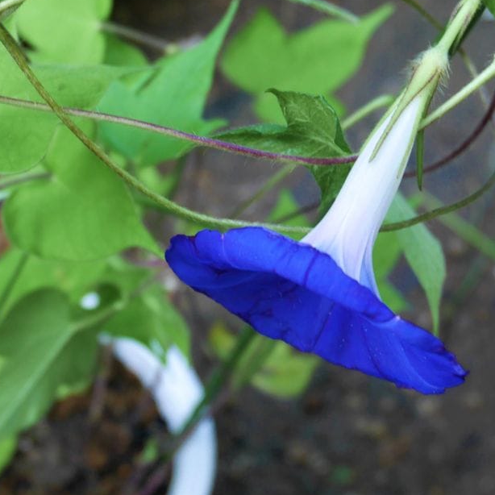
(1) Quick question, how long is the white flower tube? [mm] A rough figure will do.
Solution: About 52 millimetres.
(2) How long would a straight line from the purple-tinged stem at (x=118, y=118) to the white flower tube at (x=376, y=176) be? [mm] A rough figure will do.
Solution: About 60 millimetres.
